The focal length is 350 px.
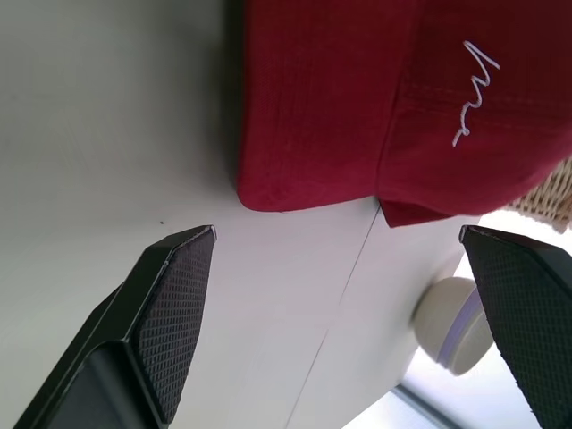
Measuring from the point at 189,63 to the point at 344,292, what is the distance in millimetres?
233

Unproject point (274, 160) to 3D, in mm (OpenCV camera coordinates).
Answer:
(-3, -21, 138)

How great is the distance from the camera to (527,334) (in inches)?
2.87

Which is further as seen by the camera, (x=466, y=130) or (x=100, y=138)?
(x=466, y=130)

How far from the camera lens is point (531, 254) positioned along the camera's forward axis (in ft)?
0.235

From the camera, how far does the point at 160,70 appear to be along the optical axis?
0.370 feet

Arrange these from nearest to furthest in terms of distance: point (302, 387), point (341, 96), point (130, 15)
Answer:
1. point (130, 15)
2. point (341, 96)
3. point (302, 387)

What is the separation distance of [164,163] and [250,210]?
46 millimetres

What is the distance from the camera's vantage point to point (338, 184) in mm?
166

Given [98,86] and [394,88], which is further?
[394,88]

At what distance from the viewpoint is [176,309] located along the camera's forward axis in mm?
72

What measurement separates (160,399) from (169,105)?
9.1 cm

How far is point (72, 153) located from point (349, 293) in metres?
0.252

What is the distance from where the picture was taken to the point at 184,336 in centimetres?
7.7

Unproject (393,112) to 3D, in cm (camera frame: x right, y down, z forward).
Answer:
(5.0, -4.5, 15.5)

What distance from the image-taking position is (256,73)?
11.5 centimetres

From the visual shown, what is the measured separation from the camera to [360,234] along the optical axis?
0.895ft

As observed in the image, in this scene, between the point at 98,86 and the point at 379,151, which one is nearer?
the point at 98,86

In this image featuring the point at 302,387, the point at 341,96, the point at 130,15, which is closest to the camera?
the point at 130,15

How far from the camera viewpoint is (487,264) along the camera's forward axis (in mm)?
90

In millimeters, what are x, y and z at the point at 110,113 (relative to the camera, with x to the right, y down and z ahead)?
(-53, -31, 109)

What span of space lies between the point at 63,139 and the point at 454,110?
15.0 centimetres

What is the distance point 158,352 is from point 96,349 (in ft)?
0.041
